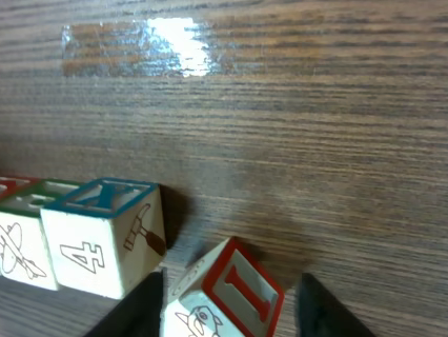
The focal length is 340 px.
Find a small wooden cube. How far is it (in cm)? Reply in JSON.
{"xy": [102, 222], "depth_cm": 10.3}
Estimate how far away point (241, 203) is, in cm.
11.7
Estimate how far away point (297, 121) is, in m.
0.101
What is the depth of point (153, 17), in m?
0.106
